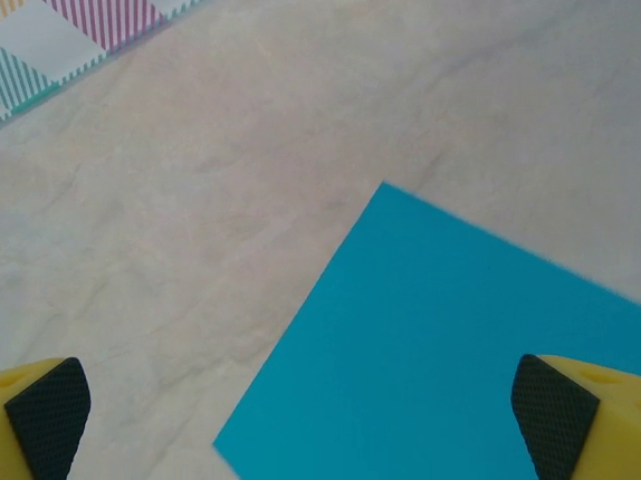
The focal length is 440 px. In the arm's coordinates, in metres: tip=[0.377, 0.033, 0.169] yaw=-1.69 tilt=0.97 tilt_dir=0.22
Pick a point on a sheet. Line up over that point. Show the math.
Sheet: pixel (443, 346)
Going straight down, the gripper lands at: (434, 398)
Offset right in the picture: about 0.008 m
Offset up in the picture: about 0.025 m
Picture right, in the arm's axes = (cos(yaw), sin(yaw)) = (cos(-1.69), sin(-1.69)) = (-0.119, -0.993)
Picture up, in the arm's axes = (-sin(yaw), cos(yaw)) = (0.993, -0.119)
Move = offset right * picture right + offset up * picture up = 0.008 * (-0.119, -0.993) + 0.025 * (0.993, -0.119) = (0.024, -0.011) m
New position = tip + move = (0.377, 0.033) + (0.024, -0.011) = (0.401, 0.022) m
Length of the move = sqrt(0.024^2 + (-0.011)^2) = 0.026 m
Already lined up (within 0.02 m)? 0.026 >= 0.02, so no
